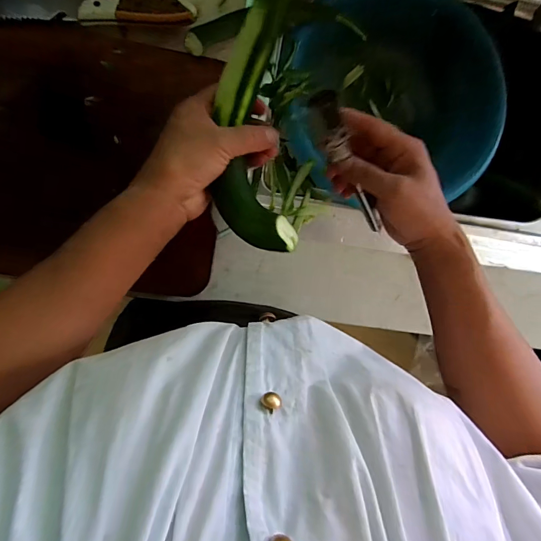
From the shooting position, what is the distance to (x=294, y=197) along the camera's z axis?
48.0 cm

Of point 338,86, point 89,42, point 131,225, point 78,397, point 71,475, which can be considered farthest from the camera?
point 338,86

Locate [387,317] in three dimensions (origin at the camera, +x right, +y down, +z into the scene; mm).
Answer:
(153, 58, 512)

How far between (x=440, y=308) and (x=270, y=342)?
0.17 meters

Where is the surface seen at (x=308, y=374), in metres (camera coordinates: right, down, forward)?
(0.023, 0.062, 0.239)

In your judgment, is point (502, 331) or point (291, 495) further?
point (502, 331)

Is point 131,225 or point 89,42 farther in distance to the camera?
point 89,42

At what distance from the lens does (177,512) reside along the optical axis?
0.545ft

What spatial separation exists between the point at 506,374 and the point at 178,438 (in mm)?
259

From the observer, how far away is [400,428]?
8.51 inches

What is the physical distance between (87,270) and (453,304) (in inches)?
11.27

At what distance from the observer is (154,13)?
1.303 feet

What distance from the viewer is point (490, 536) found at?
185mm

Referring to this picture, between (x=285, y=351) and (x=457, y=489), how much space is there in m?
0.11

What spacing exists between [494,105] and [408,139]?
0.32 meters

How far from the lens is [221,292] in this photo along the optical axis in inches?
19.09

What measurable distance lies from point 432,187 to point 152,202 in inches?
8.52

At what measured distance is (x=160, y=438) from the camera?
0.18m

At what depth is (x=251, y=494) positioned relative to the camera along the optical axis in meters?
0.18

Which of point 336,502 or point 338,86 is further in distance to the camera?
point 338,86

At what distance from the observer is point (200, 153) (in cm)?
25.6

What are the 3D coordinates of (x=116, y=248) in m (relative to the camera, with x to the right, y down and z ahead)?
(-0.108, -0.017, 0.260)

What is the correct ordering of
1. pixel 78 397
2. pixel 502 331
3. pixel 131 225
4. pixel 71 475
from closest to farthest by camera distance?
pixel 71 475 < pixel 78 397 < pixel 131 225 < pixel 502 331
